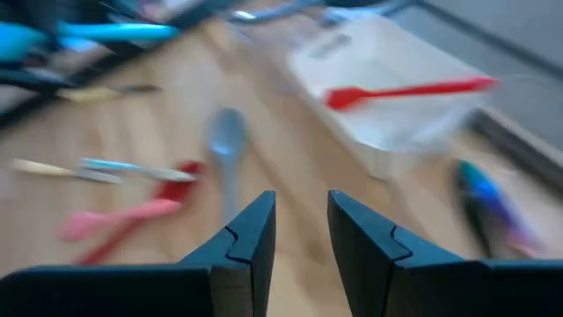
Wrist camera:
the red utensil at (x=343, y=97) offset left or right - right 7.5 cm
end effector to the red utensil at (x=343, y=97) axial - 29.8 cm
